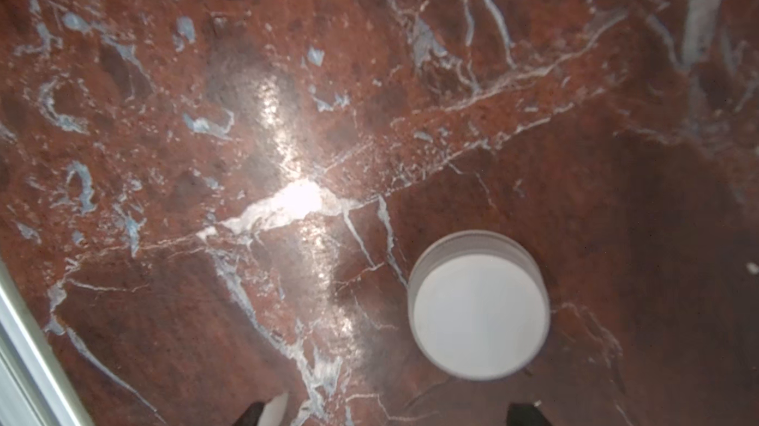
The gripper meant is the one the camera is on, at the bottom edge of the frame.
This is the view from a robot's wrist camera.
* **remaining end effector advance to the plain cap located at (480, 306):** 2 cm
